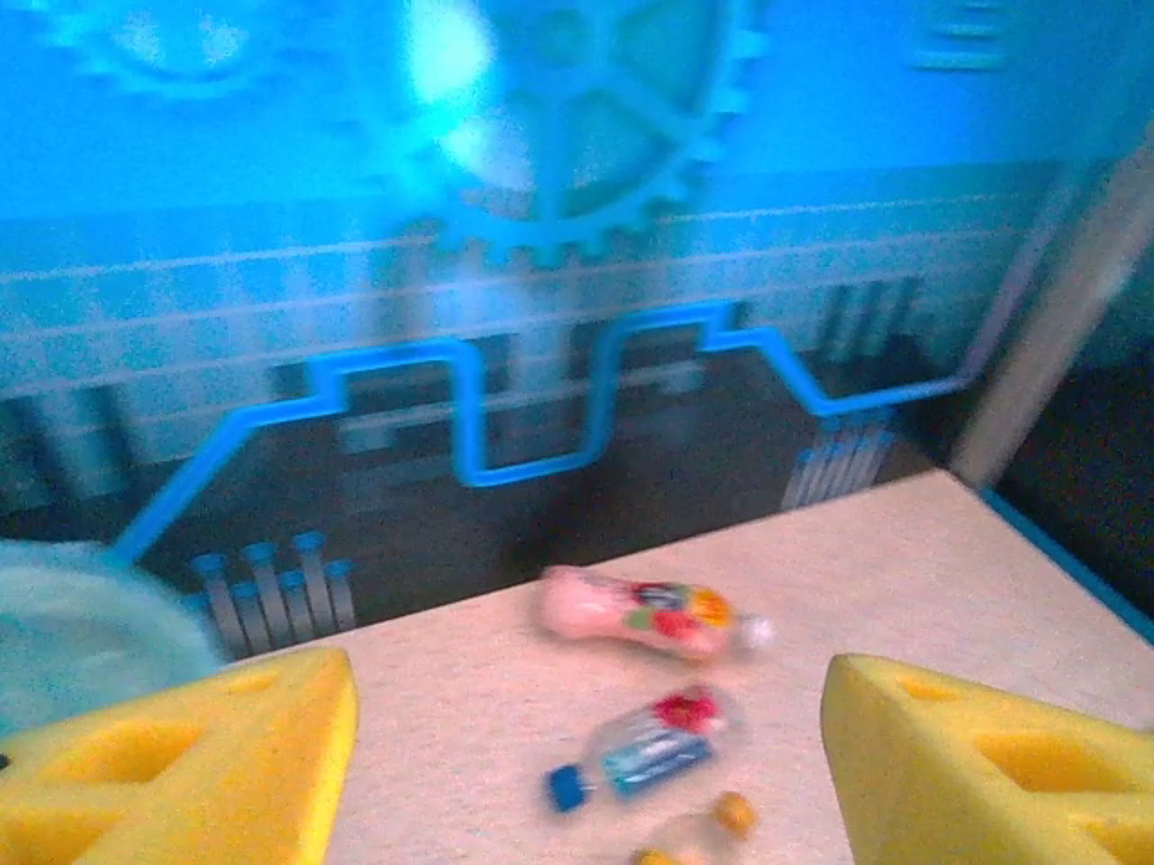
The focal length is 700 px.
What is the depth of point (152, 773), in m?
0.072
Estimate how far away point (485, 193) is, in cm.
45.3
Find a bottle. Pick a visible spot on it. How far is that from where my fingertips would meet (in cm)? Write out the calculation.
Where the fingertips would meet: at (586, 689), depth ≈ 9.3 cm
Bottle: at (682, 620), depth ≈ 61.7 cm
Forward = object depth - fingertip depth = 61.7 - 9.3 = 52.4 cm
Right of the fingertips ≈ 9.1 cm
Down from the fingertips ≈ 13.2 cm
Distance = √(forward² + right² + down²) = √(52.4² + 9.1² + 13.2²) = 54.8 cm
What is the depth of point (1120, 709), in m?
0.655
